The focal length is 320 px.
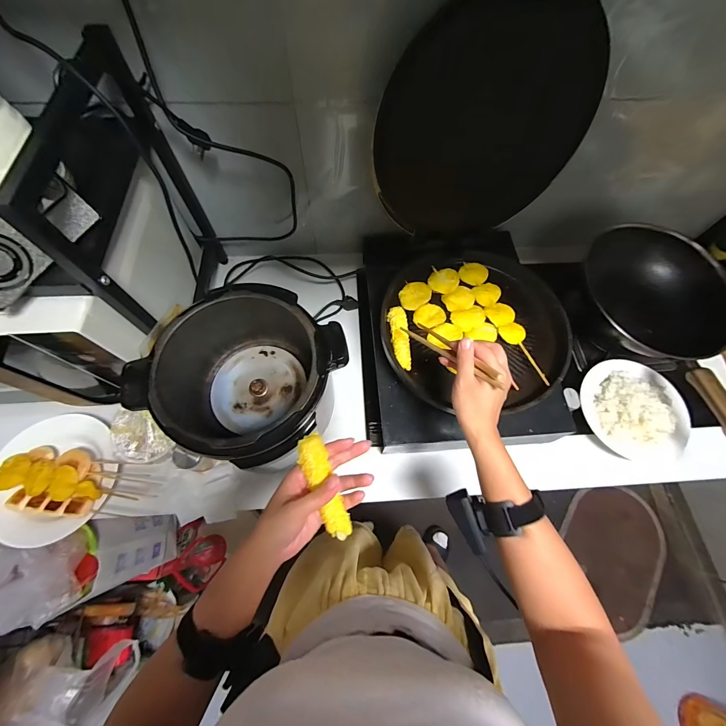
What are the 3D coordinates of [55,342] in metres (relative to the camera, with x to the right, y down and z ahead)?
(-0.433, -0.029, 0.444)

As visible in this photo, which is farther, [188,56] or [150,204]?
[150,204]

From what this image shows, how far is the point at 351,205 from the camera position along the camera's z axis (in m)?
0.69

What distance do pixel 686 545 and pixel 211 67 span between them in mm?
1995

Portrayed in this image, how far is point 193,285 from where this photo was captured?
0.66m

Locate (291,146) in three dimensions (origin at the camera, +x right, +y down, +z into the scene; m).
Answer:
(-0.128, -0.390, 0.567)

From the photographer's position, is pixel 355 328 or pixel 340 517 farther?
pixel 355 328

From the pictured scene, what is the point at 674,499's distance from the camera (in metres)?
1.26

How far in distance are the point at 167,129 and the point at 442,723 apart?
80.8 centimetres

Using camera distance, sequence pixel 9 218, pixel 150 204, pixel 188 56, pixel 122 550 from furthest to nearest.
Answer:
pixel 122 550 → pixel 150 204 → pixel 188 56 → pixel 9 218

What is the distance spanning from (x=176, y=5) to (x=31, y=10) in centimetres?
18.1

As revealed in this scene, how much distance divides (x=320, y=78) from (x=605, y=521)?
5.258ft

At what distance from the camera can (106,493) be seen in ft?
1.86

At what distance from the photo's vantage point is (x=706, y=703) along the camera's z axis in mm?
1024

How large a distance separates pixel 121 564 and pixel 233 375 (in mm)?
476

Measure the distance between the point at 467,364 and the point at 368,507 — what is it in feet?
3.54

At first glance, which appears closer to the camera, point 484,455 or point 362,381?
point 484,455

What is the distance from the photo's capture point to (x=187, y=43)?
0.42 meters

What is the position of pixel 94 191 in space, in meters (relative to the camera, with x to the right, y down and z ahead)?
(-0.375, -0.240, 0.440)

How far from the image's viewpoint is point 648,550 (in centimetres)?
121.4

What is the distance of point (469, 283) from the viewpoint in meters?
0.62

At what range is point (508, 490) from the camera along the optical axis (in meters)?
0.35

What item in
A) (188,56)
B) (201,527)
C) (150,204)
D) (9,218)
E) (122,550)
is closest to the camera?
(9,218)
